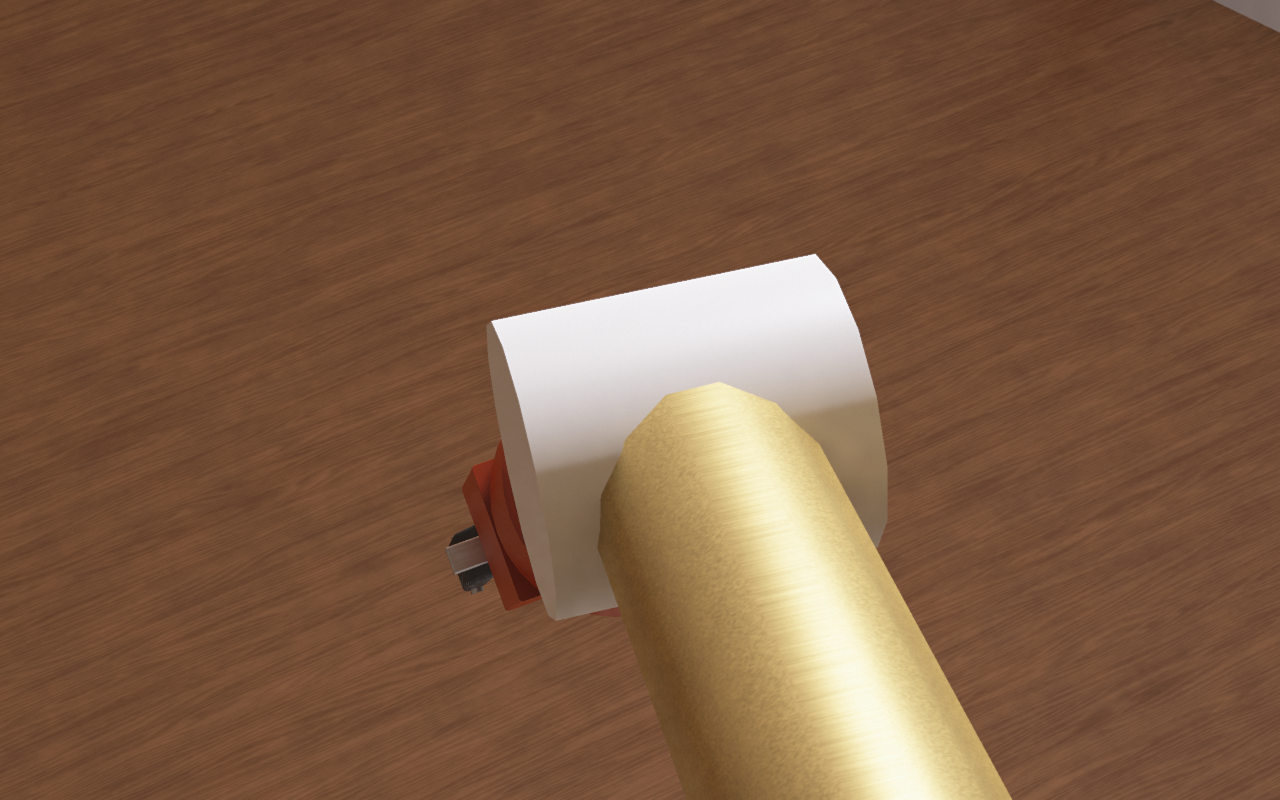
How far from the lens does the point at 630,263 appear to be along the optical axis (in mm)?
2360

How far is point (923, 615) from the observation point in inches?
81.08

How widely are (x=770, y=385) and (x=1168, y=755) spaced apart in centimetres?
159.5

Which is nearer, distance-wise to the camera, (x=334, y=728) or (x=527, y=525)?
(x=527, y=525)

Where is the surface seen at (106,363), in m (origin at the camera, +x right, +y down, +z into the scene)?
(-0.564, -0.039, 2.283)

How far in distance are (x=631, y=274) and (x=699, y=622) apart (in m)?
1.955

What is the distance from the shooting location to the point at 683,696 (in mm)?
398

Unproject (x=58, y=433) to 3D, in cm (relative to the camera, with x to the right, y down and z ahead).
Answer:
(-59.9, 3.4, 222.3)

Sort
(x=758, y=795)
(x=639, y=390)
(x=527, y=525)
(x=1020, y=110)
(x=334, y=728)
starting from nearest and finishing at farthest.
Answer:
1. (x=758, y=795)
2. (x=639, y=390)
3. (x=527, y=525)
4. (x=334, y=728)
5. (x=1020, y=110)

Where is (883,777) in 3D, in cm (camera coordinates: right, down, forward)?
(4.0, 6.2, 35.5)

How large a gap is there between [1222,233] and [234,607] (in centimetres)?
113.8

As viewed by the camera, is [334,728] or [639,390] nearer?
[639,390]

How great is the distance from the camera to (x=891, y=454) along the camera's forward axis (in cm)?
218.4

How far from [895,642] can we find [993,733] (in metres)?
1.630

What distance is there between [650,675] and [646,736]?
1.583m

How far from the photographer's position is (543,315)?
47.9cm

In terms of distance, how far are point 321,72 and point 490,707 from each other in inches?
35.93

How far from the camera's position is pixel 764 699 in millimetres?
379

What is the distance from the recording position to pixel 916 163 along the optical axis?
2.451 m

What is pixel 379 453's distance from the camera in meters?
2.198

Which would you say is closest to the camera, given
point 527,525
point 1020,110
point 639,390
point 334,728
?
point 639,390

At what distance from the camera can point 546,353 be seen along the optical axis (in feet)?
1.525

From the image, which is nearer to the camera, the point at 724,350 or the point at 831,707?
the point at 831,707
